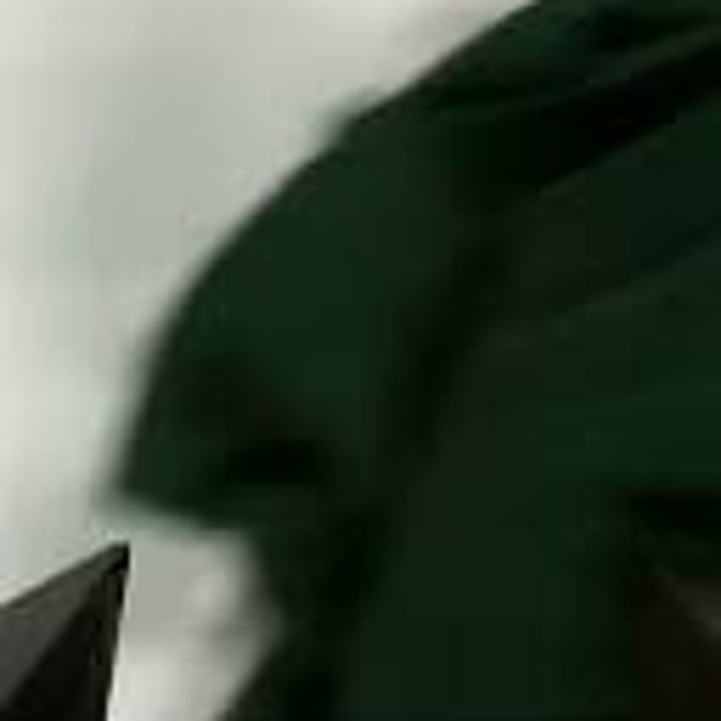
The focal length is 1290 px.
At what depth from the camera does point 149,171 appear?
11.13 inches

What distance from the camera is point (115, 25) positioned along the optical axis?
0.275 metres

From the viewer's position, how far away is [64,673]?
16.6cm

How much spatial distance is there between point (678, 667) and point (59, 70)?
18.0 cm

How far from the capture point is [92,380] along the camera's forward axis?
285 mm

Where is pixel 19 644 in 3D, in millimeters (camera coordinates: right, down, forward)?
(-41, 34, 155)

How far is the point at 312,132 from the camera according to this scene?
0.933 feet

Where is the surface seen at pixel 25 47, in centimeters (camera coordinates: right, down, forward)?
(-7.1, -6.6, 27.2)

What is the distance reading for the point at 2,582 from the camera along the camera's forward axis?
0.940 ft

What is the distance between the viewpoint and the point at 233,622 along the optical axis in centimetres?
28.9

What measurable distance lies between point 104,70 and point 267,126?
0.122 feet

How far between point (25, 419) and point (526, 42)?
135 millimetres

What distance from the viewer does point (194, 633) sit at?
0.291 metres

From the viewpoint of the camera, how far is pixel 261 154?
11.18 inches

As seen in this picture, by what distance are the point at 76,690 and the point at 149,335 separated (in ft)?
0.406

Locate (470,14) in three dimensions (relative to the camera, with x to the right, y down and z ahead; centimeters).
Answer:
(2.5, -7.8, 28.7)
